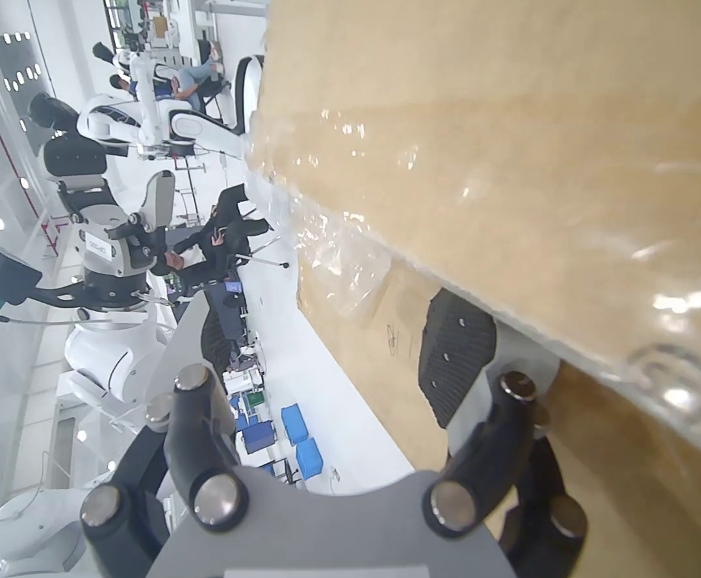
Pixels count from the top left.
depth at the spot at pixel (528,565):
2.5 in
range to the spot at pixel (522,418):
2.9 in
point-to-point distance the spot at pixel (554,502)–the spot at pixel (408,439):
4.1 in
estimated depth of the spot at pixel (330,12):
5.1 in
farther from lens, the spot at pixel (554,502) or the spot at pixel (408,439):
the spot at pixel (408,439)
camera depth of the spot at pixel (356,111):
4.9 in
